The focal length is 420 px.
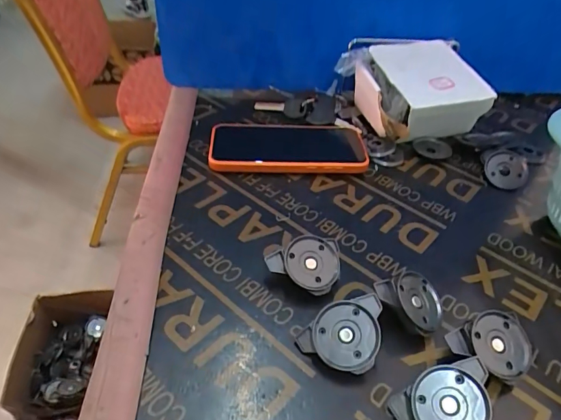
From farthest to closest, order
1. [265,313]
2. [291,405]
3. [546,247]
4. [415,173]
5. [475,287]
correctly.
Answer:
1. [415,173]
2. [546,247]
3. [475,287]
4. [265,313]
5. [291,405]

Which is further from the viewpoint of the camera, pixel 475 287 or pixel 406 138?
pixel 406 138

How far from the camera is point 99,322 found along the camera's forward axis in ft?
2.76

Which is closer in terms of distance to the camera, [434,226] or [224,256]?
[224,256]

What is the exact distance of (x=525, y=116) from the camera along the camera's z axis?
56.3 cm

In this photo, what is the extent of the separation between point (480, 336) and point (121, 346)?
0.763 feet

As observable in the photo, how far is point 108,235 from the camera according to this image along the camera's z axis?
1.32m

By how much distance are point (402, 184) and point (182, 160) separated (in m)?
0.23

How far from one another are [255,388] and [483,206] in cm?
28.6

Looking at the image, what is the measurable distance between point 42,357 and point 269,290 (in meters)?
0.69

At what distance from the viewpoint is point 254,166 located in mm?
424

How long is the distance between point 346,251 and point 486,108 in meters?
0.27

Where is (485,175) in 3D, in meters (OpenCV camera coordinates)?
(0.217, -0.037, 0.444)

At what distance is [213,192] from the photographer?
1.313 ft

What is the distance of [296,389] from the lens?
26.1cm

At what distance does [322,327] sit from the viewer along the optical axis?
0.905 feet

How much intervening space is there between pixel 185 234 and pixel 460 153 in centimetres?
32.1

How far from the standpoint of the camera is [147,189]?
14.93 inches

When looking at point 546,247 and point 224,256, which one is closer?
point 224,256

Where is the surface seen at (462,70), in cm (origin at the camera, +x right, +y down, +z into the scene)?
(20.2, -15.5, 46.4)

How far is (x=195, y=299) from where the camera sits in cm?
30.6

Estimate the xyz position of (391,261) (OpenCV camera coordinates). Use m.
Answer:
(0.092, 0.043, 0.349)

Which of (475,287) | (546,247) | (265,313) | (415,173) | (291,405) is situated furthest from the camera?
(415,173)
